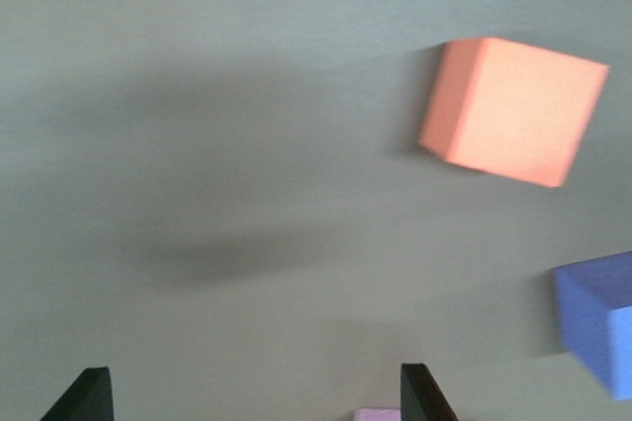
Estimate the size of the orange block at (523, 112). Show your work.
Actual span: about 8.5 cm
Edges: (431, 90), (585, 128)
Apparent span = sqrt((585 - 431)^2 + (128 - 90)^2) = 159 px
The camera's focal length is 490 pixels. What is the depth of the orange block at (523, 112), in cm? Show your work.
Distance from the camera = focal length * actual span / apparent span = 490 * 8.5 / 159 = 26.2 cm
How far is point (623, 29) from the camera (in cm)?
28.5
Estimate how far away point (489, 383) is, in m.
0.34
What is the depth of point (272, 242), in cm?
31.5
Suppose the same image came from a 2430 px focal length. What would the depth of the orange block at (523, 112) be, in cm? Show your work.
Distance from the camera = focal length * actual span / apparent span = 2430 * 8.5 / 159 = 129.9 cm
